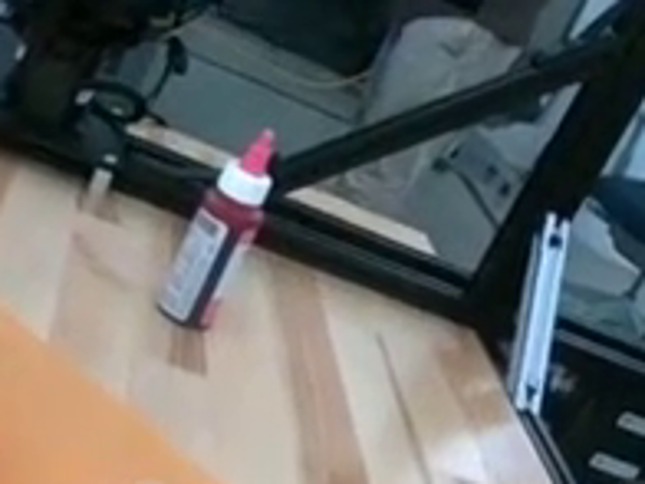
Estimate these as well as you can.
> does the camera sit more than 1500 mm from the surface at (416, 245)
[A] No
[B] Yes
[A]
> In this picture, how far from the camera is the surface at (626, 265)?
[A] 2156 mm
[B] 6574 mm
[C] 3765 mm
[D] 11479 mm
[C]
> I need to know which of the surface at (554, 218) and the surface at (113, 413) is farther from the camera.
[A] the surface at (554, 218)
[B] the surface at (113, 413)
[A]
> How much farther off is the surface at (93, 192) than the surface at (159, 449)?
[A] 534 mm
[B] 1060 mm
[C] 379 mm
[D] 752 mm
[C]
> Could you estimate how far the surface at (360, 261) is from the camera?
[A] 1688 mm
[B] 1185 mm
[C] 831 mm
[C]
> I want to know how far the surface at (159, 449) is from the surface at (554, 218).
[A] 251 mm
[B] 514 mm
[B]
